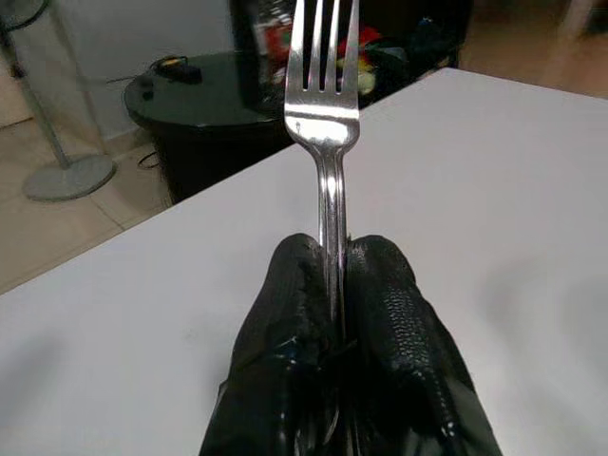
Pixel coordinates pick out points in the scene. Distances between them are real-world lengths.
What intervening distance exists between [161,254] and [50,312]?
0.220 feet

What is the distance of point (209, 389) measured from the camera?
0.181 metres

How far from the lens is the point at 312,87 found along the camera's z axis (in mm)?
116

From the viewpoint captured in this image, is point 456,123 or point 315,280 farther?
point 456,123

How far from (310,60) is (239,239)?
0.533ft

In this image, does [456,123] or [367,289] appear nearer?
[367,289]

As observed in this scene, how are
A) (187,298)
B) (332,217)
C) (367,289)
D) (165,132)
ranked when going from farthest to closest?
(165,132)
(187,298)
(332,217)
(367,289)

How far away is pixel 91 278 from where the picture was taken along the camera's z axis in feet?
0.778

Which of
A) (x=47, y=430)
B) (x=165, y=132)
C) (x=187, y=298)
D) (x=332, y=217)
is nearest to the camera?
(x=332, y=217)

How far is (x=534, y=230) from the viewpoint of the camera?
0.264 m

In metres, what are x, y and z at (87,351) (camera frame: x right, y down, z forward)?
(-0.111, 0.064, 0.198)

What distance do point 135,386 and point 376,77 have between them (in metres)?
1.080

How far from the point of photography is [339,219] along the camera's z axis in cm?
10.0

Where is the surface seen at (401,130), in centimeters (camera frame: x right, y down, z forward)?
(9.6, -9.4, 38.7)

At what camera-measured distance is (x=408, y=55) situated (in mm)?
1083

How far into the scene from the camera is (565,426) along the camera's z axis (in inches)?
6.53

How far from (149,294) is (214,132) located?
0.865 meters

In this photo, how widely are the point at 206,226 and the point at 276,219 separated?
49mm

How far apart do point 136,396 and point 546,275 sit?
0.233 m

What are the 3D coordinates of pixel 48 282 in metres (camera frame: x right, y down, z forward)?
(-0.155, 0.035, 0.235)

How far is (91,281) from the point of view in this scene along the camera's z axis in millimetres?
235

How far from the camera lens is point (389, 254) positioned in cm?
8.2

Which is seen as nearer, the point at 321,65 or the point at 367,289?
the point at 367,289
